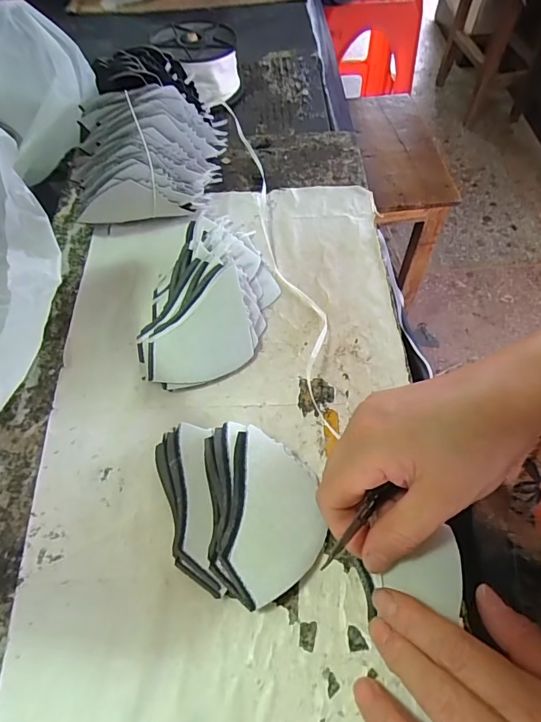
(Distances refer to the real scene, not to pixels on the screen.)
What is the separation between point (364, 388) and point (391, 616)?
14.3cm

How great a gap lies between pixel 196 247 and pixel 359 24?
135.6cm

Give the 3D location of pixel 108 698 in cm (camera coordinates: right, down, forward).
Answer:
(-8.4, 17.4, 22.9)

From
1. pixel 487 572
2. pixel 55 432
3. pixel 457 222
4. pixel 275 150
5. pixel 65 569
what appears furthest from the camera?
pixel 457 222

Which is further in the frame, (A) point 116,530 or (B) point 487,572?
(B) point 487,572

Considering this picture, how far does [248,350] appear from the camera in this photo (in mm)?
322

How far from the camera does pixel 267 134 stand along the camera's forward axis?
1.567ft

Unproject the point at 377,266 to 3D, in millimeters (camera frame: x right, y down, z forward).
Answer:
(90, -80, 375)

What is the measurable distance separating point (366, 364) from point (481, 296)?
3.696ft

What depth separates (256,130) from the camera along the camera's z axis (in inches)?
19.04

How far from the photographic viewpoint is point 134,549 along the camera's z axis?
0.263 m

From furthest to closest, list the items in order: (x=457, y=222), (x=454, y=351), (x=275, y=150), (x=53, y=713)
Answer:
(x=457, y=222) > (x=454, y=351) > (x=275, y=150) > (x=53, y=713)

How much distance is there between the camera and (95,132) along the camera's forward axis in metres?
0.386

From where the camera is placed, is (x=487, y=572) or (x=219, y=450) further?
(x=487, y=572)

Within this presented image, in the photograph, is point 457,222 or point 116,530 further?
point 457,222

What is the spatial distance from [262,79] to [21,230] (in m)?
0.397

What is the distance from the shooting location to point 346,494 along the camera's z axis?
9.14 inches

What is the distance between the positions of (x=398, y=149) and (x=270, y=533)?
0.829 meters

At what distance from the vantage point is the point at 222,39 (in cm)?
48.1

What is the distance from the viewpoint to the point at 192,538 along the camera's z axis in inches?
10.01

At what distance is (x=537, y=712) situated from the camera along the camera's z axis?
7.30 inches

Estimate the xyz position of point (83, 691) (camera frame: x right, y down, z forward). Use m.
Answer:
(-0.097, 0.172, 0.230)

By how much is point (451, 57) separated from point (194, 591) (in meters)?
2.350
